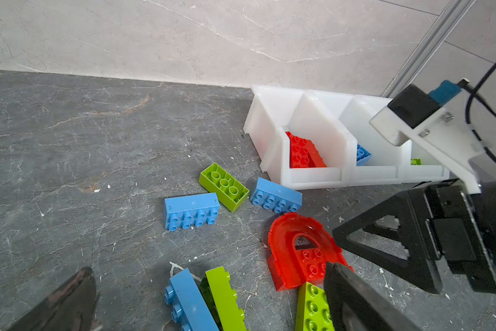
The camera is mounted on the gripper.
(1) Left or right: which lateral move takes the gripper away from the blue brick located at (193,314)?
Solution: right
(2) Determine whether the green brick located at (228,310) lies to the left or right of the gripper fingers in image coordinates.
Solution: right
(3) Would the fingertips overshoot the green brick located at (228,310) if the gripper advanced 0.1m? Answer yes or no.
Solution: yes
